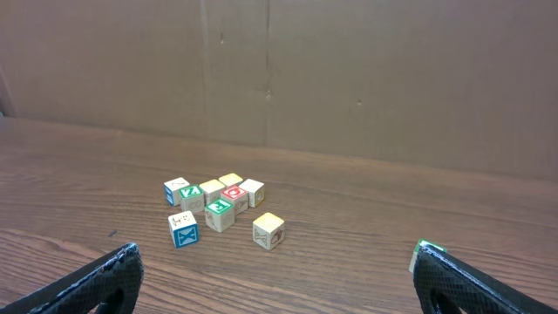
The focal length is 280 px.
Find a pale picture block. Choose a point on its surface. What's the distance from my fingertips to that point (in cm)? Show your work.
Where the fingertips would meet: pixel (275, 259), depth ~ 9.5 cm
Pale picture block: pixel (268, 234), depth ~ 34.5 cm
Forward = object depth - fingertip depth = 34.5 - 9.5 = 25.0 cm
Right of the fingertips ~ -1.0 cm
Down from the fingertips ~ 6.0 cm
Distance = sqrt(forward**2 + right**2 + down**2) = sqrt(25.0**2 + (-1.0)**2 + 6.0**2) = 25.7 cm
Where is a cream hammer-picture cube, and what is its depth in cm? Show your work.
Position in the image: (220, 212)
Edge pixels: (219, 199), (219, 231)
Size in the image = 231 - 199 = 32 px
Physical size ~ 4.4 cm
Depth = focal length * physical size / size in the image = 280 * 4.4 / 32 = 38.5 cm
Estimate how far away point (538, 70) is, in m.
0.470
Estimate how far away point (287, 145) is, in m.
0.643
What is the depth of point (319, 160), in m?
0.597
